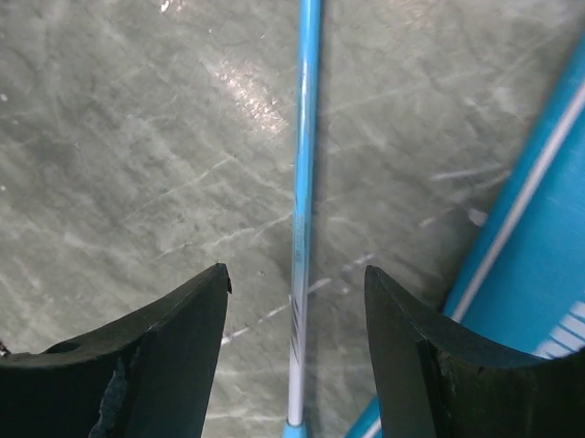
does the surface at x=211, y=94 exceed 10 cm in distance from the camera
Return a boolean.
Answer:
true
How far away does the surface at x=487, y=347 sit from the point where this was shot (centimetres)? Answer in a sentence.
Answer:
The distance between the lens and the surface at x=487, y=347 is 7.5 cm.
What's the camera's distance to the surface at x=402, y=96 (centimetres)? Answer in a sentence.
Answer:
The picture puts the surface at x=402, y=96 at a depth of 14.6 cm.
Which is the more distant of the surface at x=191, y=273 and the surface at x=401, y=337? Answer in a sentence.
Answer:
Seen from the camera, of the surface at x=191, y=273 and the surface at x=401, y=337 the further one is the surface at x=191, y=273.
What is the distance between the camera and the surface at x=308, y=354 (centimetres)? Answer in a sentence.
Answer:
Looking through the camera, the surface at x=308, y=354 is about 19.1 cm away.
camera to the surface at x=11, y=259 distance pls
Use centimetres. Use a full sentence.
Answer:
The distance from the camera to the surface at x=11, y=259 comes out to 21.7 cm.
